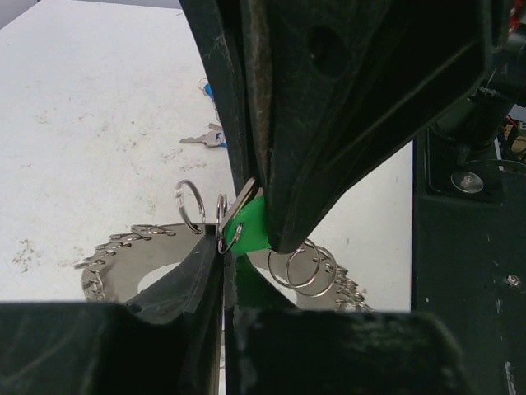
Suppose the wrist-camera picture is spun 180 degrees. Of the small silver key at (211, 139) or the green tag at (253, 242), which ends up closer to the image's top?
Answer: the green tag
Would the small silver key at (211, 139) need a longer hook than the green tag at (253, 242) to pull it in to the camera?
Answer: yes
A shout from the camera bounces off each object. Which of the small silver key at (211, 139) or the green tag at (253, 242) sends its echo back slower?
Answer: the small silver key
